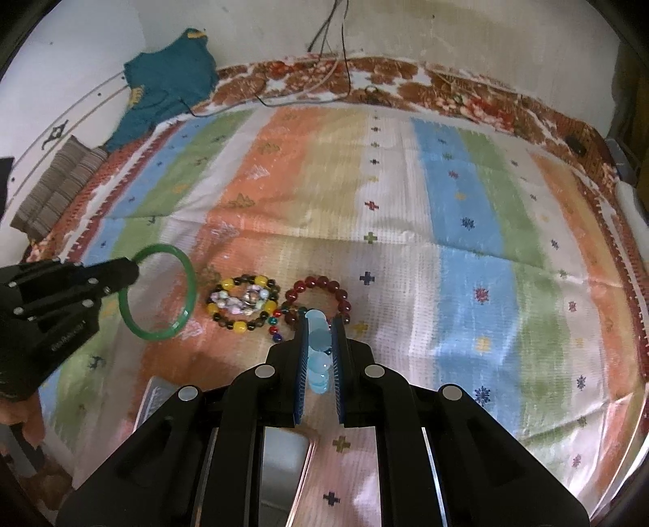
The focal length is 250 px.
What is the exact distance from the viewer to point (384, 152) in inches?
15.88

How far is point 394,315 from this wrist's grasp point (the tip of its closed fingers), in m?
0.138

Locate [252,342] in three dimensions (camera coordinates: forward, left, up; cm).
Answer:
(24.0, 7.3, -8.0)

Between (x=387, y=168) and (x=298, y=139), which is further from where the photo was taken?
(x=298, y=139)

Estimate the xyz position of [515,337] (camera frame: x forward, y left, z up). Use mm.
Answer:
(220, -226, -85)

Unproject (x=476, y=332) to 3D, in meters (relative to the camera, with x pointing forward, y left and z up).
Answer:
(0.229, -0.166, -0.074)

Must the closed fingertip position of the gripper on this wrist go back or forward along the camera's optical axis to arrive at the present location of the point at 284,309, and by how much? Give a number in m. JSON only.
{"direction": "forward", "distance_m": 0.123}

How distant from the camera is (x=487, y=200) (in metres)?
0.337

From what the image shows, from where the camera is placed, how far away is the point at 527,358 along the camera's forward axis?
8.02 inches

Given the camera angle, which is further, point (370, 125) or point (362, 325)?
point (370, 125)

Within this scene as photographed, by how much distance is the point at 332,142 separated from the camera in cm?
42.5

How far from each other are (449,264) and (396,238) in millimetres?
73

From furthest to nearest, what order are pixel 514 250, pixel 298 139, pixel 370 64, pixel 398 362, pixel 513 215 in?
1. pixel 370 64
2. pixel 298 139
3. pixel 513 215
4. pixel 514 250
5. pixel 398 362

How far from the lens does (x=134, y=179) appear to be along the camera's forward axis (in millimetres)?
426

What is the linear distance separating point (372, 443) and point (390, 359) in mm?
84

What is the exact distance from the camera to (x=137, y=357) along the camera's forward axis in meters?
0.216

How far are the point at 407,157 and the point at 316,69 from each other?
0.556 metres

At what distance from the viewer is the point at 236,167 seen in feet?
1.308

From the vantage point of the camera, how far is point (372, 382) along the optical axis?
0.242 feet

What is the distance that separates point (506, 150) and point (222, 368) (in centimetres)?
69.7

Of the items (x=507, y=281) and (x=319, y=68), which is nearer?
(x=507, y=281)

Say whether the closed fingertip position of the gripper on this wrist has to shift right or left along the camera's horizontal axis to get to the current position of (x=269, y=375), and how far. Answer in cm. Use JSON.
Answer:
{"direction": "left", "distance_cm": 1.9}

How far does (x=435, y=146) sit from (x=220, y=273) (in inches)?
17.49

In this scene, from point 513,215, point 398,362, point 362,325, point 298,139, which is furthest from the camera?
point 298,139

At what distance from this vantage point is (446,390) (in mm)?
65

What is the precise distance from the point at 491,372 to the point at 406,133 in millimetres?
454

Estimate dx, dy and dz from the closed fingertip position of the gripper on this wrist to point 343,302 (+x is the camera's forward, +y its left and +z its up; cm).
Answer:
(12.7, -1.9, -0.3)
